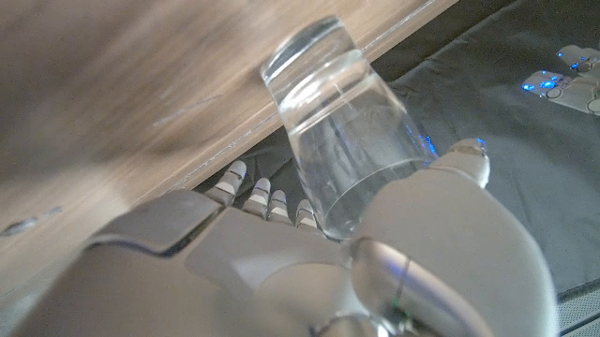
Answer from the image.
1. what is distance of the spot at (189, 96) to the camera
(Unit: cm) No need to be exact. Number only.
10
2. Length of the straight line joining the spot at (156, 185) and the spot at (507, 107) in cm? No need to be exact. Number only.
75
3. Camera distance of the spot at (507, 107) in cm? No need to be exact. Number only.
52
